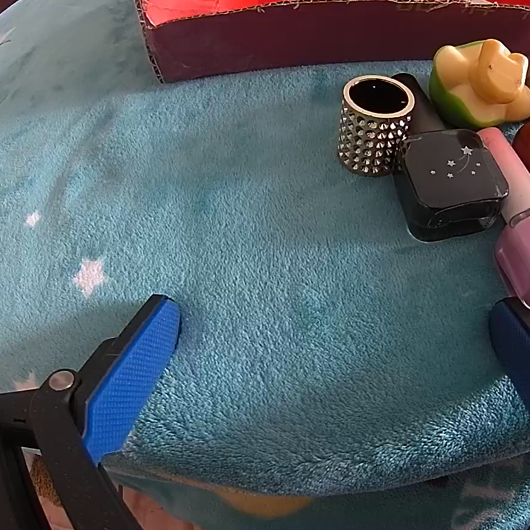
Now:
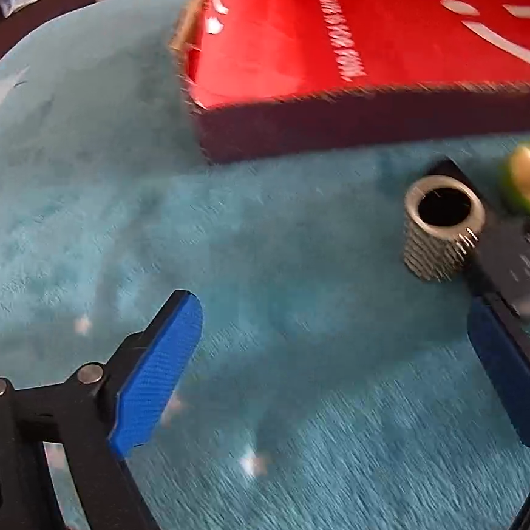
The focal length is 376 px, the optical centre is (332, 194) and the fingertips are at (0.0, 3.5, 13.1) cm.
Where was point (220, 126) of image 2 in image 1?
[169, 41]
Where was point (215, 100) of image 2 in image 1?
[164, 15]
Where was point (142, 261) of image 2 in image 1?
[92, 162]
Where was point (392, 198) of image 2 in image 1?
[324, 103]
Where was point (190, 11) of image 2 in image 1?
out of view
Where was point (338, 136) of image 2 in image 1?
[277, 52]
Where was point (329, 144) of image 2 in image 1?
[271, 63]
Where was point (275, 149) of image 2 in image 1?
[222, 68]
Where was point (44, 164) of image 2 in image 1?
[19, 100]
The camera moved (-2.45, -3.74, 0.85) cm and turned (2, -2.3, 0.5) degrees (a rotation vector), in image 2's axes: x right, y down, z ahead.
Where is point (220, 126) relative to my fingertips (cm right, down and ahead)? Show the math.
Same point in image 1: (169, 41)
Lens distortion: too large to triangulate
Depth ≈ 15.4 cm
Right of the camera ≈ -4.8 cm
Down from the camera ≈ -2.9 cm
From the fingertips = (right, down, depth) - fingertips = (-4.8, -2.9, 15.4) - (0.0, 3.5, 13.1) = (-4.8, -6.4, 2.3) cm
Between the fingers? no
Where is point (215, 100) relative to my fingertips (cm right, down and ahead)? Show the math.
Same point in image 1: (164, 15)
Lens distortion: too large to triangulate
Depth ≈ 15.6 cm
Right of the camera ≈ -5.2 cm
Down from the camera ≈ -4.1 cm
From the fingertips = (right, down, depth) - fingertips = (-5.2, -4.1, 15.6) - (0.0, 3.5, 13.1) = (-5.2, -7.6, 2.5) cm
Between the fingers? no
